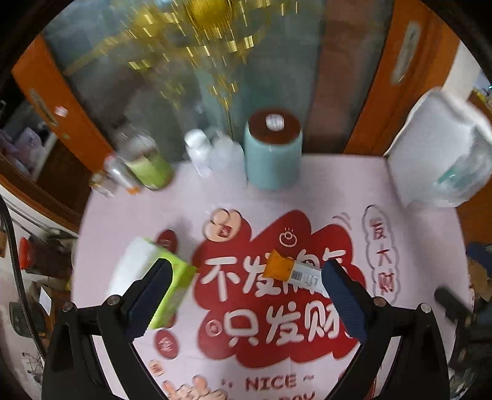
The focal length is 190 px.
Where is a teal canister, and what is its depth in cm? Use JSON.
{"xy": [272, 132], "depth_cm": 28.1}
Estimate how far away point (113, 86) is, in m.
0.25
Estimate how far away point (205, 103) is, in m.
0.33
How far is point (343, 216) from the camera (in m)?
0.35
